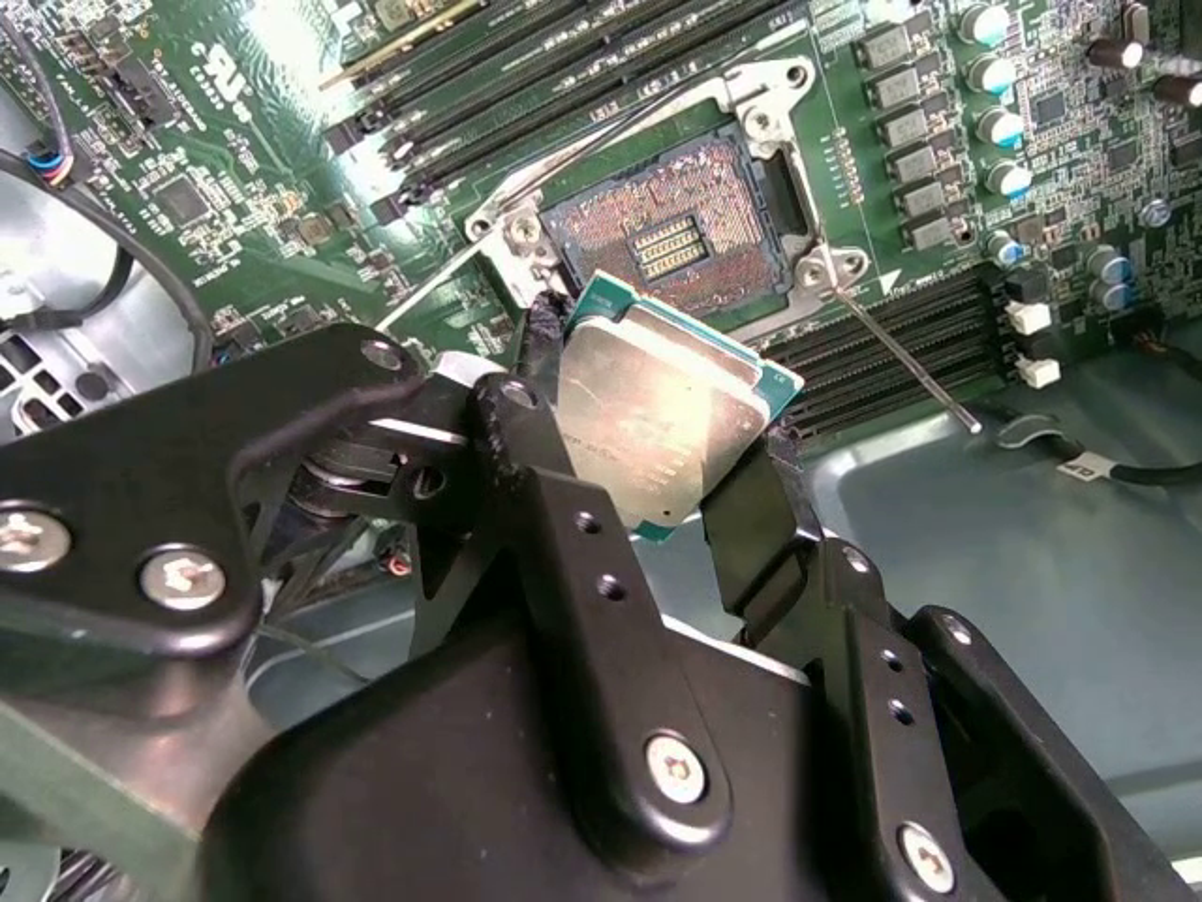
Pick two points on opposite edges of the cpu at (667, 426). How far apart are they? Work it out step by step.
Physical size ≈ 3.9 cm
Edges: (563, 371), (735, 463)
Apparent size = √((735 - 563)² + (463 - 371)²) = 195 px
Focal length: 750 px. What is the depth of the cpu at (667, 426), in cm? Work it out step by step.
Distance from the camera = focal length × physical size / apparent size = 750 × 3.9 / 195 = 15.0 cm
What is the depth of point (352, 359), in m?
0.102
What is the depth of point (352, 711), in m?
0.062
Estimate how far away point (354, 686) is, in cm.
27.6
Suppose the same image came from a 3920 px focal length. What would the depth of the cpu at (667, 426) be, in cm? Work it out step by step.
Distance from the camera = focal length × physical size / apparent size = 3920 × 3.9 / 195 = 78.4 cm
